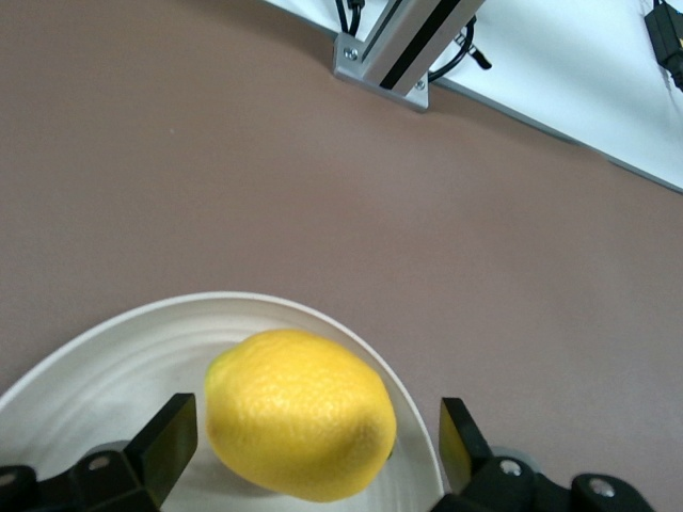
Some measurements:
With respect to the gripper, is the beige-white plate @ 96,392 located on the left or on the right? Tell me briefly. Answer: Left, as far as I can tell.
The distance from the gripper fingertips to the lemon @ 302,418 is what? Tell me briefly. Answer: About 2.4 centimetres from the lemon @ 302,418.
